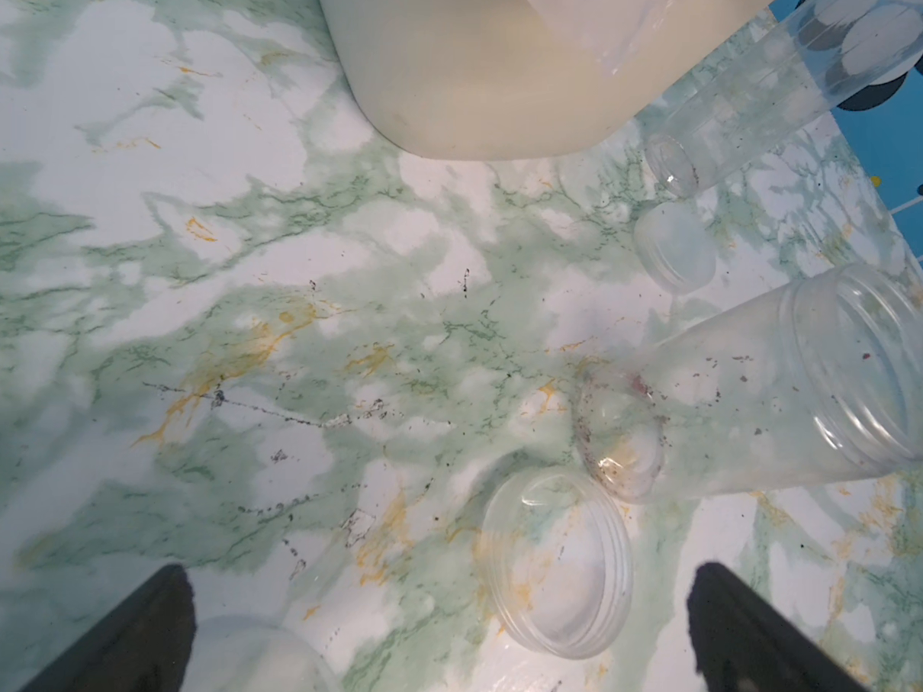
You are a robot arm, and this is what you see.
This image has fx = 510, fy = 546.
Lateral offset, tool tip to the small lid at pixel <674, 244>, in inches? Answer in JSON. Use signs: + is left. -> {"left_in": -6.0}
Approach-axis distance from fingertips to the small lid at pixel <674, 244>, please. I need it in inches. Answer in JSON. -> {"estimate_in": 9.4}
